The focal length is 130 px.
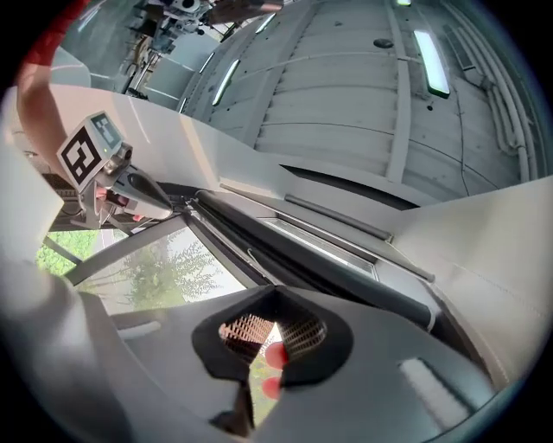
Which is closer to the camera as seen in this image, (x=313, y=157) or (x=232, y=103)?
(x=313, y=157)

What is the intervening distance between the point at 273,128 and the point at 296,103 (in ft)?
1.420

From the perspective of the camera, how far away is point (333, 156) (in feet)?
3.607

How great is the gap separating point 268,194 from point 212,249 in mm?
569

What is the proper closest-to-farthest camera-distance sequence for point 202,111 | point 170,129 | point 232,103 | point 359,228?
point 170,129 < point 359,228 < point 232,103 < point 202,111

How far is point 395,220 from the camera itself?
1.985 feet

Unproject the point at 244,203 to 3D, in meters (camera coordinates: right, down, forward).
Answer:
(-0.163, -0.106, 0.697)

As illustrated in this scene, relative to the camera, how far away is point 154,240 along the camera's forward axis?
33.7 cm

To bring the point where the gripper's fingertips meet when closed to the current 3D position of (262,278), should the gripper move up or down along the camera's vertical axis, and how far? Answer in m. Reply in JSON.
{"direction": "down", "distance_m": 0.039}

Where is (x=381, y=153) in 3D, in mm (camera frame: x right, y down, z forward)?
(897, -589, 857)

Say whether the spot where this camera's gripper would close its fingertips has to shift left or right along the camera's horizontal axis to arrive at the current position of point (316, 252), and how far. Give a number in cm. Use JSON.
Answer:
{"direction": "right", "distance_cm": 7.9}

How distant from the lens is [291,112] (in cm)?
132.4

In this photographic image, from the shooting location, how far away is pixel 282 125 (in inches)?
55.35

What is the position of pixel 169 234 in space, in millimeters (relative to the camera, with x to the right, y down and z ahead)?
(-356, 39, 375)

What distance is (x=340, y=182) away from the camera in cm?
94.2

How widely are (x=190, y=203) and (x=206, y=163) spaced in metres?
0.165

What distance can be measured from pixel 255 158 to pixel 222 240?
0.480 m

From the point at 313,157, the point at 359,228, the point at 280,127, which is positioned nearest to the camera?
the point at 359,228

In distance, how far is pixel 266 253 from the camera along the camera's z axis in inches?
9.07

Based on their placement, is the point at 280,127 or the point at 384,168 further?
the point at 280,127

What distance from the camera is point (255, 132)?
159.2 centimetres

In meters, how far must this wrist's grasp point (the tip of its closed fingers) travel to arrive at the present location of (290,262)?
0.114

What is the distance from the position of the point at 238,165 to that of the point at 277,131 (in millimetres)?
1277

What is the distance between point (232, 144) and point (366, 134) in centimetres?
117.9

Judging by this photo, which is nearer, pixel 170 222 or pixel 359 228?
pixel 170 222

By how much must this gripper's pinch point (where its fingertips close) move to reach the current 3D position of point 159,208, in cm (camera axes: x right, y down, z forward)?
(-17.9, -7.6, 6.5)

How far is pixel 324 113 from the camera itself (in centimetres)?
110.7
